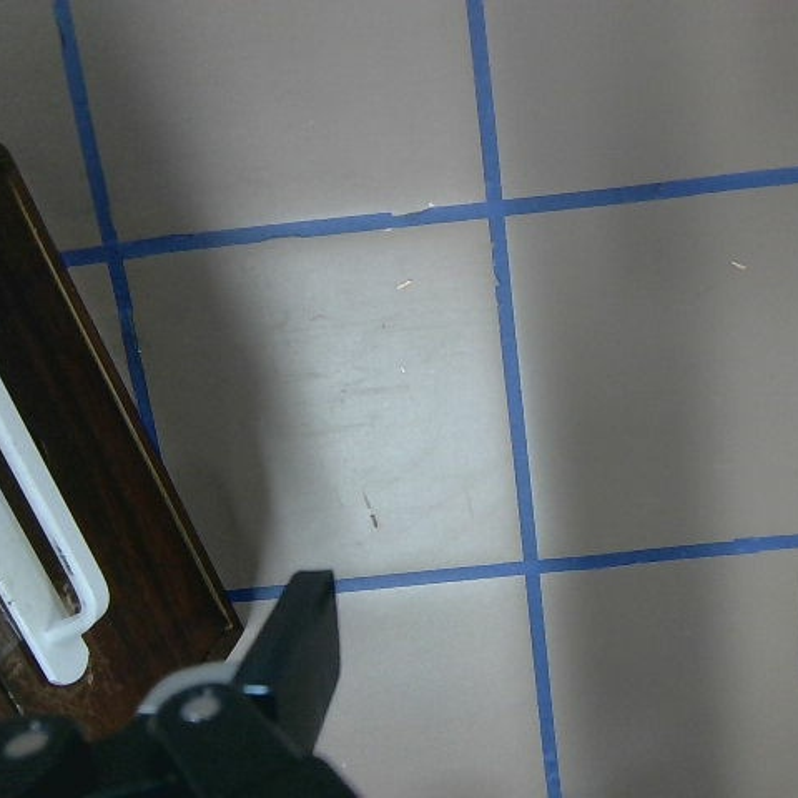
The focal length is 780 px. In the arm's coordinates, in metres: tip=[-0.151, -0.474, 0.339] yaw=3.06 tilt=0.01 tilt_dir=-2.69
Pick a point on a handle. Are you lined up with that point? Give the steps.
Handle: pixel (52, 632)
Going straight down, the gripper lands at: (537, 352)
Error right in the picture ≈ -0.223 m
Error up in the picture ≈ -0.102 m
Picture right, in the arm's axes = (cos(yaw), sin(yaw)) = (cos(3.06), sin(3.06)) = (-0.997, 0.082)
Picture up, in the arm's axes = (-sin(yaw), cos(yaw)) = (-0.082, -0.997)
Move = error right · picture right + error up · picture up = -0.223 · (-0.997, 0.082) + (-0.102) · (-0.082, -0.997) = (0.231, 0.083) m
Goal = tip + move = (-0.151, -0.474) + (0.231, 0.083) = (0.080, -0.391) m
Length of the move = √(0.231² + 0.083²) = 0.245 m
Lined up (within 0.02 m)? 0.245 ≥ 0.02, so no
